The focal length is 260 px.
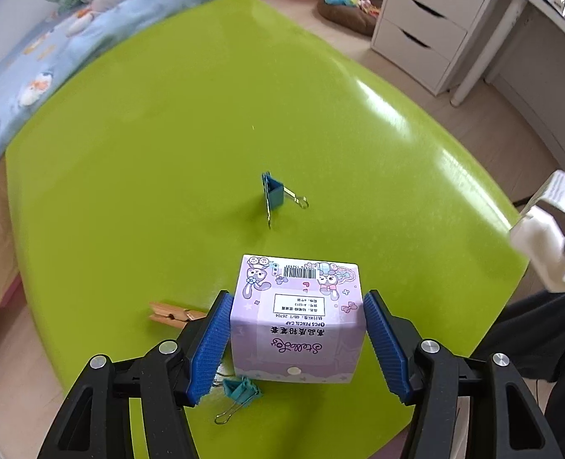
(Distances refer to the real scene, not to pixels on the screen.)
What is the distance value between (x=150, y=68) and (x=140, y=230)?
21.5 centimetres

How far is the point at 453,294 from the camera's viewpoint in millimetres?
153

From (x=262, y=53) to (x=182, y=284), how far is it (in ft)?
0.825

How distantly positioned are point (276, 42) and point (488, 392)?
35.0 centimetres

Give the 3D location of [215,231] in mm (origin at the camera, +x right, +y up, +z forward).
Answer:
(-45, -1, 169)

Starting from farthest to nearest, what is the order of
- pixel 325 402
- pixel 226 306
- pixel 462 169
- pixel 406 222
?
pixel 462 169 → pixel 406 222 → pixel 325 402 → pixel 226 306

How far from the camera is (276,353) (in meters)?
0.112

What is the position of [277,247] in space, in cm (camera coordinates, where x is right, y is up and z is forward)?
(-0.3, -1.2, 16.5)

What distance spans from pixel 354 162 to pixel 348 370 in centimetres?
14.7

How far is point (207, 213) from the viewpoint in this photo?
0.173 meters

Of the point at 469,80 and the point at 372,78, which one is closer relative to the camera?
the point at 372,78

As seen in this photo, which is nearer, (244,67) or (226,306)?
(226,306)

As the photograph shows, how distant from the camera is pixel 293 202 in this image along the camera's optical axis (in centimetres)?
17.6

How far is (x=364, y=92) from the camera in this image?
0.722 ft

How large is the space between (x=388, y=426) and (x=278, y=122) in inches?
9.73

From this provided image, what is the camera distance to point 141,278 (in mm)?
158

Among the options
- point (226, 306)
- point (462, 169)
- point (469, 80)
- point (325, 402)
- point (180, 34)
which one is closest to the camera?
point (226, 306)

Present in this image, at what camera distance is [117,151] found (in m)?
0.194

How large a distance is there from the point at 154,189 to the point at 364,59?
3.213 ft

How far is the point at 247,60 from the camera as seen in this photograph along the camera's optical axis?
0.234m

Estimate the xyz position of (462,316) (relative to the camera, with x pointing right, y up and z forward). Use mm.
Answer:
(132, -64, 147)

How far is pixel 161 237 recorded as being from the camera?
6.58 inches

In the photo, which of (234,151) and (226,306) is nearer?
(226,306)
